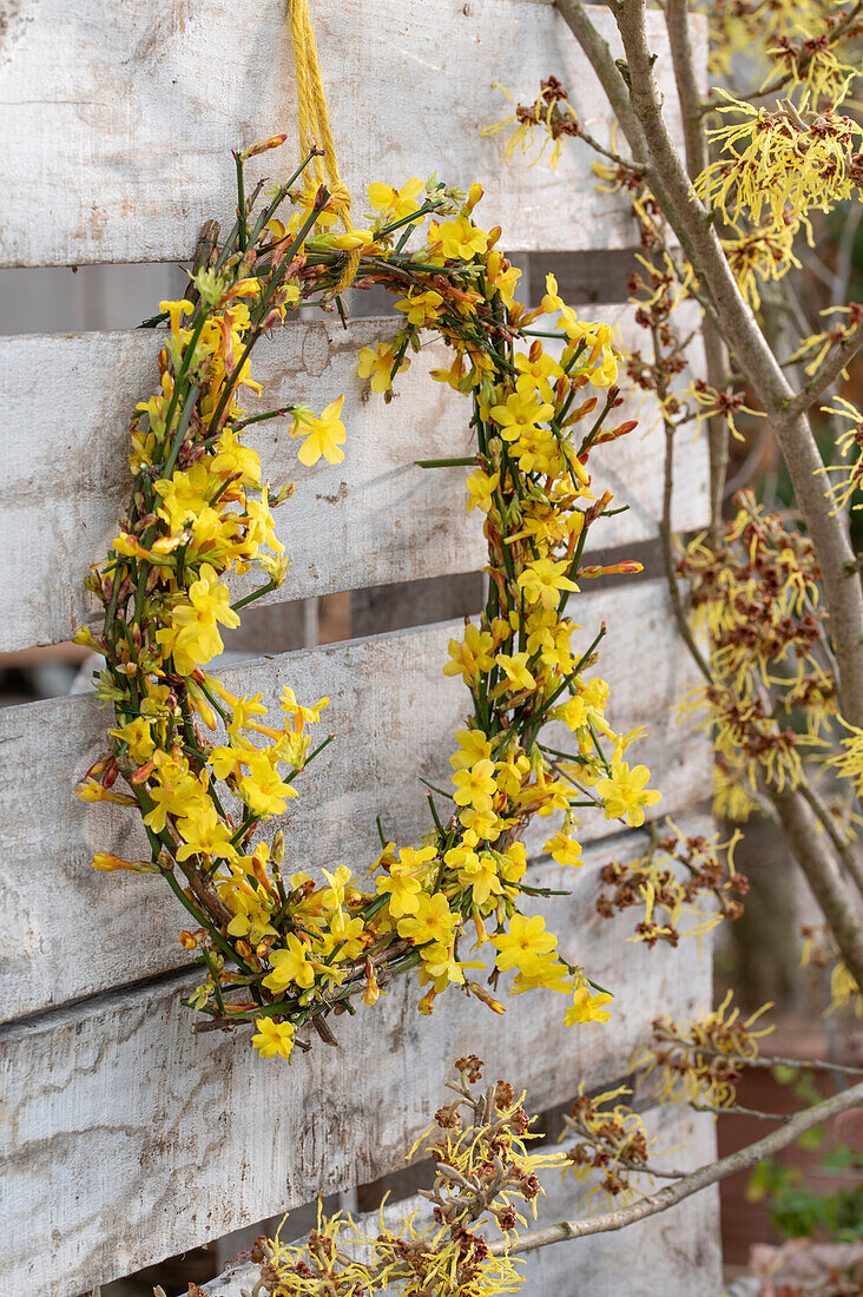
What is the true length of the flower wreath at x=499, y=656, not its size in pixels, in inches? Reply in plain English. About 11.1 inches, I think.
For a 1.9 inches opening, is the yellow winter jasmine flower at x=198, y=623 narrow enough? Yep
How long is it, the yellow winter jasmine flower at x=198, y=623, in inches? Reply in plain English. It's 1.2 inches long.
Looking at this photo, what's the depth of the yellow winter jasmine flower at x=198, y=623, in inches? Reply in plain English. It's roughly 21.5 inches from the lens.
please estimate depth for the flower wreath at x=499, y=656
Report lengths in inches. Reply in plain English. It's 25.0 inches away.
